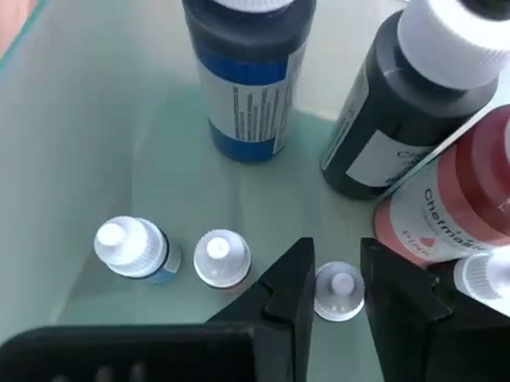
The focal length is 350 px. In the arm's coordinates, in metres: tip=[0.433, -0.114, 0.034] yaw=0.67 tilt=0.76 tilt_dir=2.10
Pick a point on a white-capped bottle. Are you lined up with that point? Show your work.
White-capped bottle: pixel (336, 292)
Going straight down, the gripper lands at: (318, 273)
Error right in the image ≈ -0.003 m
Error up in the image ≈ -0.014 m
Image right, in the arm's axes = (cos(yaw), sin(yaw)) = (cos(0.67), sin(0.67)) = (0.784, 0.621)
Image up, in the arm's axes = (-sin(yaw), cos(yaw)) = (-0.621, 0.784)
Move = error right × image right + error up × image up = -0.003 × (0.784, 0.621) + (-0.014) × (-0.621, 0.784) = (0.006, -0.013) m
New position = tip + move = (0.433, -0.114) + (0.006, -0.013) = (0.439, -0.127) m
Distance to move = √(0.006² + (-0.013)²) = 0.014 m
Lined up (within 0.02 m)? 0.014 < 0.02, so yes
